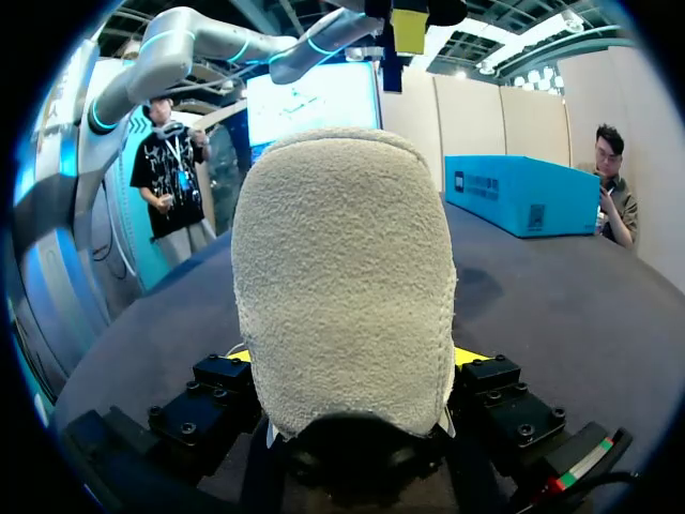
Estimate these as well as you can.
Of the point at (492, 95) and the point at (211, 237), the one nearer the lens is the point at (211, 237).
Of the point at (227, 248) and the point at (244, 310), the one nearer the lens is the point at (244, 310).
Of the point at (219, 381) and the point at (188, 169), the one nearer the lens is the point at (219, 381).
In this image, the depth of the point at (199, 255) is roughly 388 mm.
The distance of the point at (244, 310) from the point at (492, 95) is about 2780 mm.
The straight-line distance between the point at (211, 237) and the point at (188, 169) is 466 mm.
